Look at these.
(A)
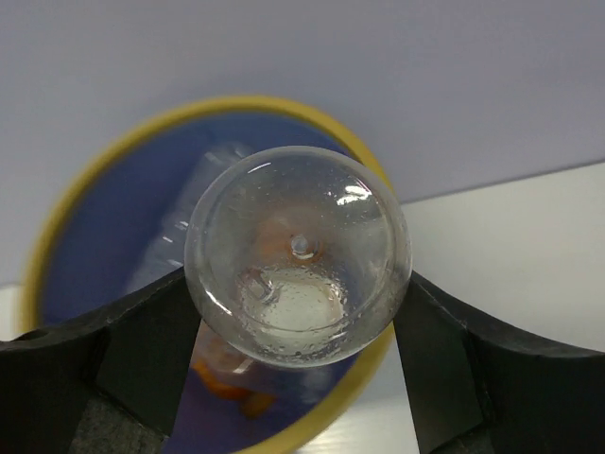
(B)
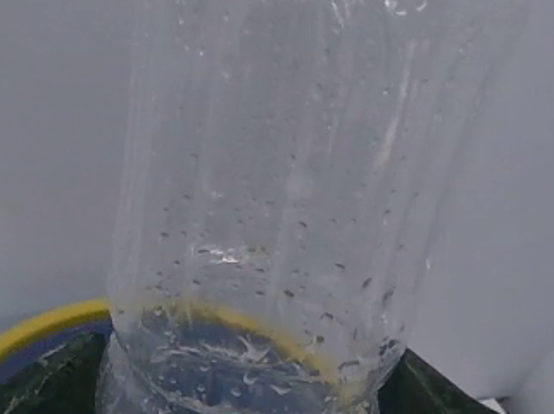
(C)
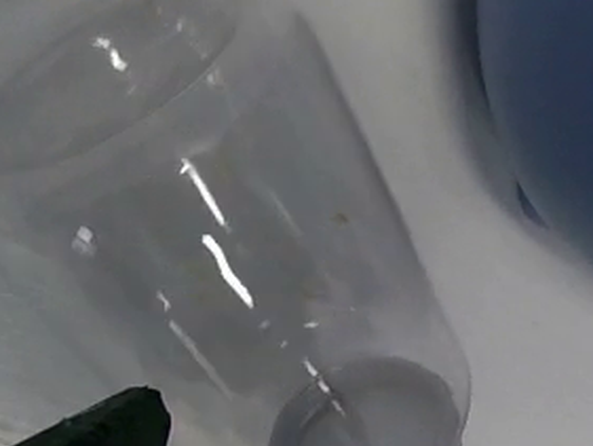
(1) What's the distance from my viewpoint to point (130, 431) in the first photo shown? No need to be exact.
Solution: 9 centimeters
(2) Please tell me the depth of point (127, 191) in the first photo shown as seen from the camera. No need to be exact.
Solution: 29 centimeters
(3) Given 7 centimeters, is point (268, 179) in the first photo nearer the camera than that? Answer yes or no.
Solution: no
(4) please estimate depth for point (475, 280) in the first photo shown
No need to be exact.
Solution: 46 centimeters
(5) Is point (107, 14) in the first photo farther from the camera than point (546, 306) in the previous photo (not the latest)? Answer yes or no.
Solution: no
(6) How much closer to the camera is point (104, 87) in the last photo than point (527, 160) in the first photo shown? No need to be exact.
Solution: 28 centimeters
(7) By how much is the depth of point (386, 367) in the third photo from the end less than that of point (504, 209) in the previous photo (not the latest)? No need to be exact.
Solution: 12 centimeters
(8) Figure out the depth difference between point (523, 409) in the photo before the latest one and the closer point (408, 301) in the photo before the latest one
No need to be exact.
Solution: 27 centimeters
